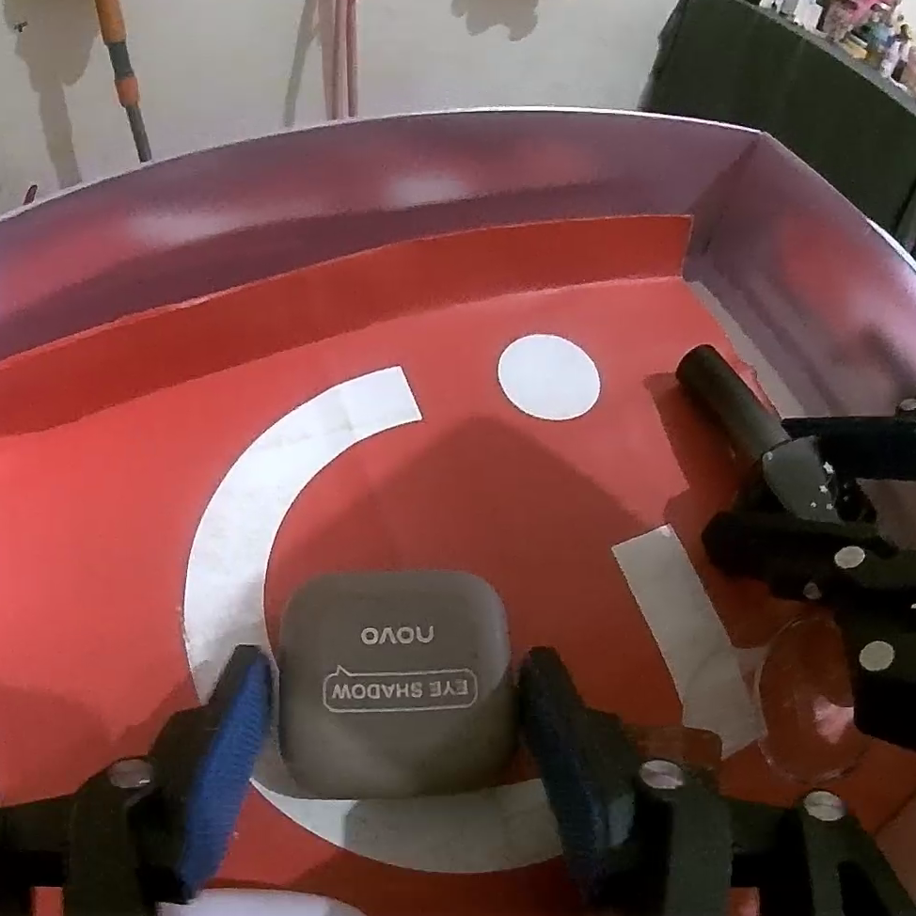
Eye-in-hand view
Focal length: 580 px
[INFO] the grey eye shadow case breadth: 46 mm
[INFO] depth of the grey eye shadow case: 111 mm
